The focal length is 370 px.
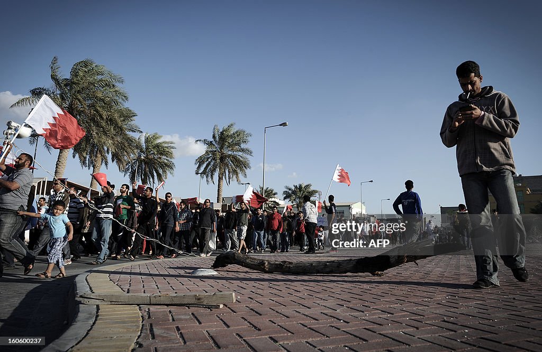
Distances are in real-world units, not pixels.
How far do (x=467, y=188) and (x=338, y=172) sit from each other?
45.8 ft

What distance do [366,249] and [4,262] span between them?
13399 millimetres

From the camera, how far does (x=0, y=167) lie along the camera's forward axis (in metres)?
5.90

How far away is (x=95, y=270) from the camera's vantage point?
19.2ft

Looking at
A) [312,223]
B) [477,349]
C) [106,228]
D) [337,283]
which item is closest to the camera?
[477,349]

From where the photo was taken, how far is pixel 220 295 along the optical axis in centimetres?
296

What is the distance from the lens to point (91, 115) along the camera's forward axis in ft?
71.4

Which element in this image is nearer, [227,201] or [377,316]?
[377,316]

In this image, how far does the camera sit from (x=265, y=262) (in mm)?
5230

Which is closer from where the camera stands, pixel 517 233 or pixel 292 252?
pixel 517 233

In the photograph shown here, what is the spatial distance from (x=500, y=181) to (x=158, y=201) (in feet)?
27.3

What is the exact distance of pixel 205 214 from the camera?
10969 mm

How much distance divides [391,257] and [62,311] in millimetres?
3829

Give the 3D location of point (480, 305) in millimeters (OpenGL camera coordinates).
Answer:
(1682, -1044, -2947)

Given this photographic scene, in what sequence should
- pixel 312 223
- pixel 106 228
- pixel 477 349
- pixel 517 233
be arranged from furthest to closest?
pixel 312 223 → pixel 106 228 → pixel 517 233 → pixel 477 349

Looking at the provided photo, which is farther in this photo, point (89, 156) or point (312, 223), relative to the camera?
point (89, 156)

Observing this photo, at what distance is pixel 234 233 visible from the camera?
43.4 feet

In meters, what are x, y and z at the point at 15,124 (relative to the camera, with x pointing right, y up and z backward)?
(-4.18, 0.84, -6.00)

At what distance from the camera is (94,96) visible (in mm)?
21641

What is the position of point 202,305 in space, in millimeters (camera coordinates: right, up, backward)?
(-548, -1048, -2957)

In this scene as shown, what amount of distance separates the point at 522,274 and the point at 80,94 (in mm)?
23160

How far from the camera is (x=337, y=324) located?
2.40m

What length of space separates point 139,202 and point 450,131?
9.11 meters
